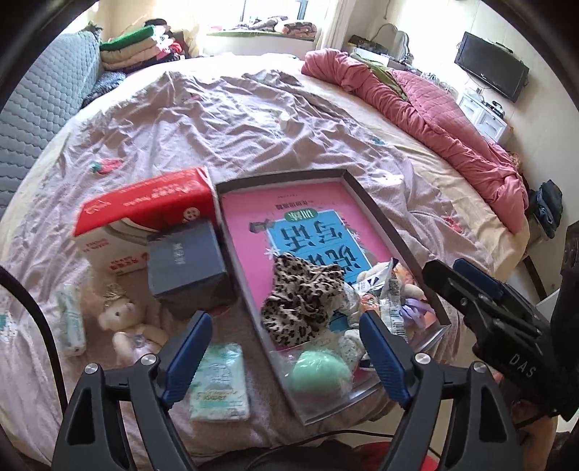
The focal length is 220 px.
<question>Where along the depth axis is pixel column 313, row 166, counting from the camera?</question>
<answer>0.402 meters.</answer>
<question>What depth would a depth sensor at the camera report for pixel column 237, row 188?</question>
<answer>0.306 meters.</answer>
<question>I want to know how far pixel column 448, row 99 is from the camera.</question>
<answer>0.671 meters.</answer>
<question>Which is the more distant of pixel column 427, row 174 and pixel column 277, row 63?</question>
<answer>Pixel column 277, row 63.</answer>
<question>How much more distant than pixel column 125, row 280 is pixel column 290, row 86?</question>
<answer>0.366 meters.</answer>
